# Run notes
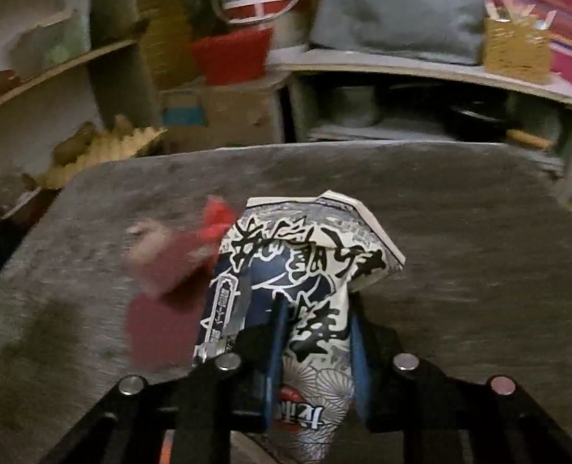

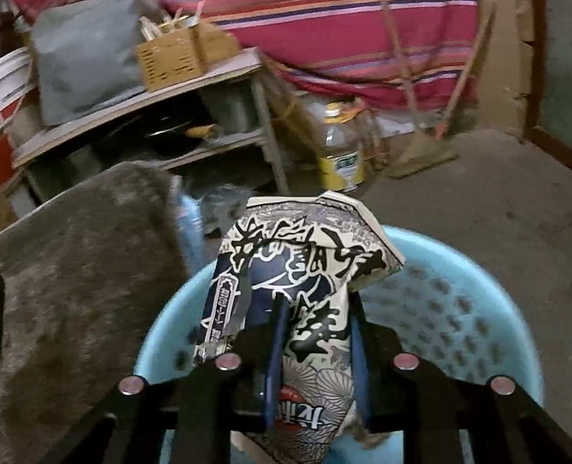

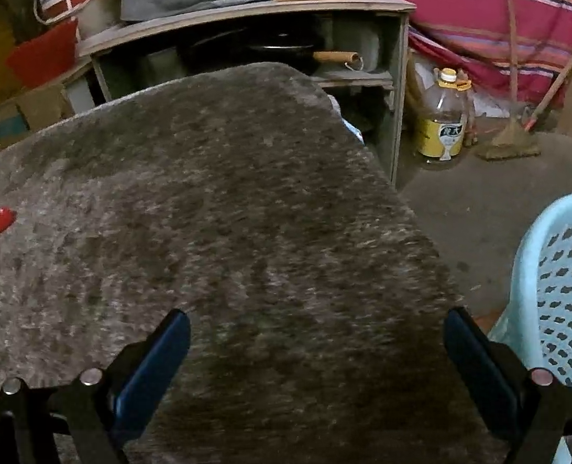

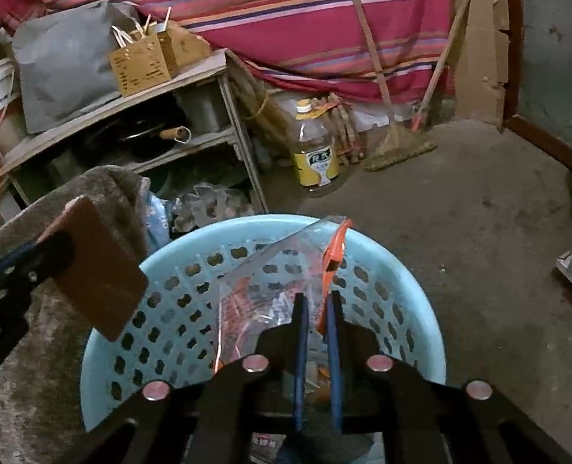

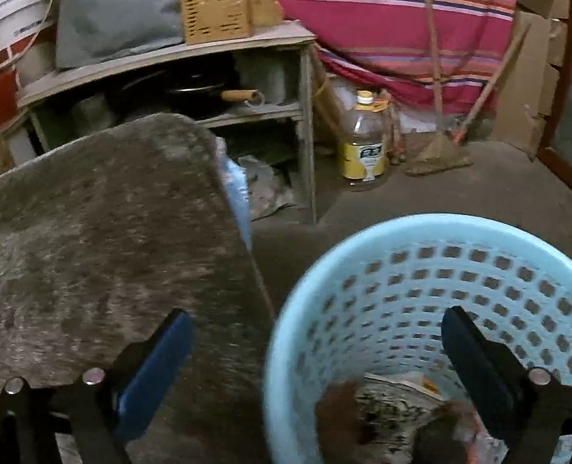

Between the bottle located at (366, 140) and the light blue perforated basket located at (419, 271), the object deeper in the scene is the bottle.
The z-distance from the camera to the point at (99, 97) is 73.4 centimeters.
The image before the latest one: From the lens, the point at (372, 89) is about 120.5 centimeters away.
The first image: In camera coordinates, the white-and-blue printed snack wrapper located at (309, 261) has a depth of 12.5 centimeters.
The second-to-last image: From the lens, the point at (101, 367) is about 20.2 centimeters away.
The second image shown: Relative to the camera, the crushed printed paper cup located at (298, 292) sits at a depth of 12.1 centimeters.
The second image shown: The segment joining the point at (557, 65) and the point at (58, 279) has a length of 162.9 centimeters.
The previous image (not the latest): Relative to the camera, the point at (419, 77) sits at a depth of 120.9 centimeters.
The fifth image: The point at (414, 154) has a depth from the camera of 118.5 centimeters.
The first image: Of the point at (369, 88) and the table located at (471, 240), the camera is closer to the table located at (471, 240).
